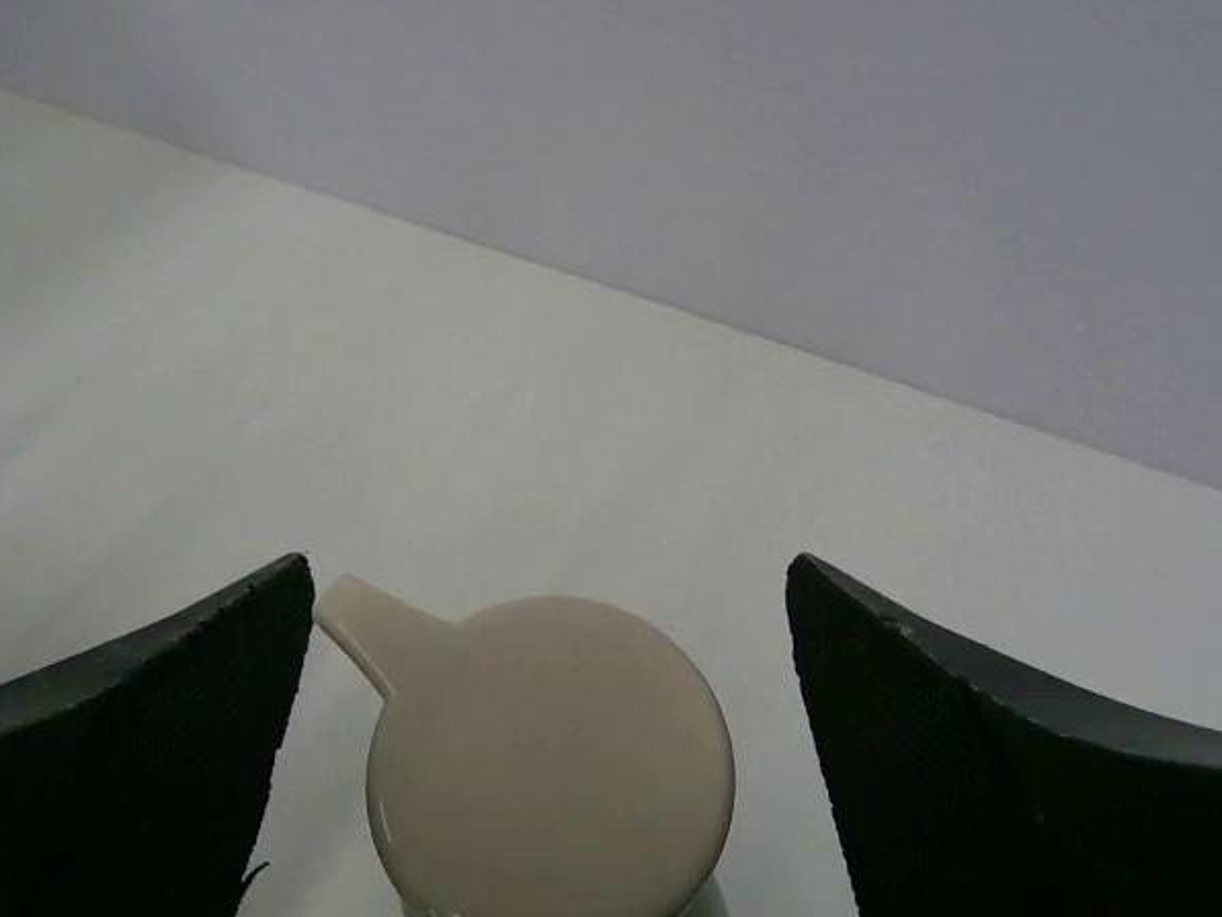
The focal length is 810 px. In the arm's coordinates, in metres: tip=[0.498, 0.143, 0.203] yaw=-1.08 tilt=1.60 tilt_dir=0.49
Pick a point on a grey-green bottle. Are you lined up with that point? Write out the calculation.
Grey-green bottle: pixel (550, 776)
Spot straight below the gripper: (549, 858)
Error right in the picture ≈ 0.001 m
Error up in the picture ≈ -0.046 m, ignoring height (the point only appears above the landing spot because of the viewpoint)
Picture right, in the arm's axes = (cos(yaw), sin(yaw)) = (cos(-1.08), sin(-1.08)) = (0.471, -0.882)
Picture up, in the arm's axes = (-sin(yaw), cos(yaw)) = (0.882, 0.471)
Move = error right × picture right + error up × picture up = 0.001 × (0.471, -0.882) + (-0.046) × (0.882, 0.471) = (-0.040, -0.023) m
Goal = tip + move = (0.498, 0.143) + (-0.040, -0.023) = (0.458, 0.120) m
Length of the move = √((-0.040)² + (-0.023)²) = 0.046 m
Lined up (within 0.02 m)? 0.046 ≥ 0.02, so no
